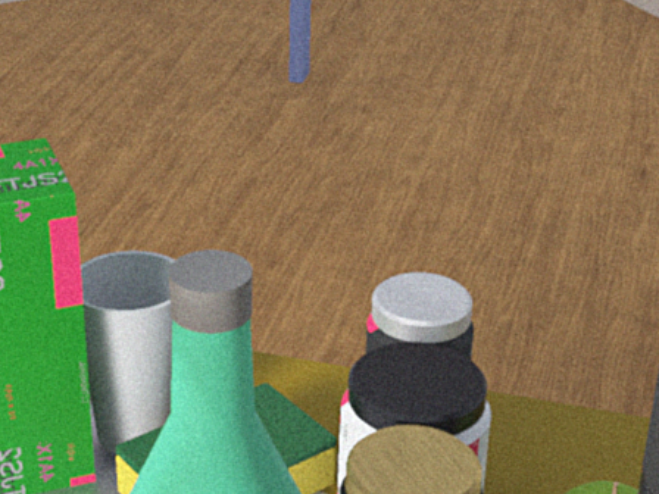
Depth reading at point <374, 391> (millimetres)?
Approximately 770 millimetres.

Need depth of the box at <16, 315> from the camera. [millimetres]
The box at <16, 315> sits about 811 millimetres away.

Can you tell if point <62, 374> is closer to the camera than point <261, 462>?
No

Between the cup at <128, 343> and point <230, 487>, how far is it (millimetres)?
Roughly 324 millimetres.

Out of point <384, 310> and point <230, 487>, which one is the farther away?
Farther: point <384, 310>

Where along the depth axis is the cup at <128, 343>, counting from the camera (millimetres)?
Close to 858 millimetres.

